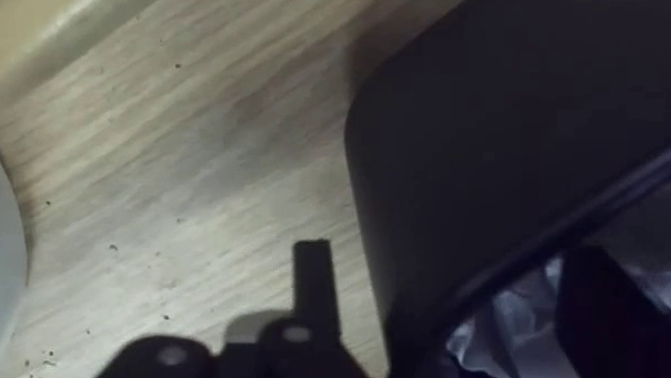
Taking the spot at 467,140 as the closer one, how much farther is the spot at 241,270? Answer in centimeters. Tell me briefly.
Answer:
About 14 centimetres.
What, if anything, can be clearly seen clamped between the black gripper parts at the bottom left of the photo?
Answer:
nothing clearly visible
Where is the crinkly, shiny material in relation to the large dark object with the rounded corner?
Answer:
The crinkly, shiny material is inside the large dark object.
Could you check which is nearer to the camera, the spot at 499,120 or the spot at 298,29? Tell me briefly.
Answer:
The nearer one is the spot at 499,120.
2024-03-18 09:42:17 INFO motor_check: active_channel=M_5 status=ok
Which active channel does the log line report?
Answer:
M_5
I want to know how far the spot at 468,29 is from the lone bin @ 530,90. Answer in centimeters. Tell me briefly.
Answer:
About 7 centimetres.
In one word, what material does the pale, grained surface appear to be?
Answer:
wood
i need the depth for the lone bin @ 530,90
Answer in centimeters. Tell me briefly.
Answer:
16 centimetres, roughly.
